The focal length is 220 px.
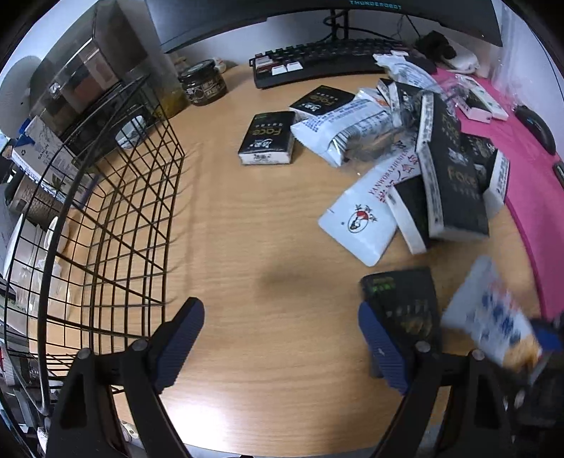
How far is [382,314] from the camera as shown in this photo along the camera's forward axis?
9.0 centimetres

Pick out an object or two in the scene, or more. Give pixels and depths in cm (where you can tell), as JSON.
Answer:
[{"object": "keyboard", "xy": [329, 60], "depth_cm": 25.3}, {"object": "pink mat", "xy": [532, 197]}, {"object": "black wire basket", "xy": [104, 219]}]

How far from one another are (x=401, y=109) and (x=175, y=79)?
1.109 feet

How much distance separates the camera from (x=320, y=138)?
0.562 feet

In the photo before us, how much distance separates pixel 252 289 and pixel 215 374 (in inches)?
2.79

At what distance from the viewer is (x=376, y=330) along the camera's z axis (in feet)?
0.282

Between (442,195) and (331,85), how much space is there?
24.0cm

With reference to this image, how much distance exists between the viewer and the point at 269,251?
16.2cm

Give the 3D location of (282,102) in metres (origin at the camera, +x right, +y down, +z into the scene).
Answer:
(0.001, -0.165, 0.252)

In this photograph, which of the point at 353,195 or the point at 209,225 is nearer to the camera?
the point at 353,195

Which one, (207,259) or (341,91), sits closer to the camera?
(207,259)

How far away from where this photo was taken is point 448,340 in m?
0.103

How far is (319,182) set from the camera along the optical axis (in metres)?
0.180

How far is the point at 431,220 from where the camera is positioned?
0.109m

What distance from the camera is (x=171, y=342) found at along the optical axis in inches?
2.74

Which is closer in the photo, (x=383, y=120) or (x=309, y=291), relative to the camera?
(x=309, y=291)

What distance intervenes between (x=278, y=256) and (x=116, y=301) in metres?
0.180

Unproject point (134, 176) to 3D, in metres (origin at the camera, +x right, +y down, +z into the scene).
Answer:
(-0.213, -0.079, 0.258)
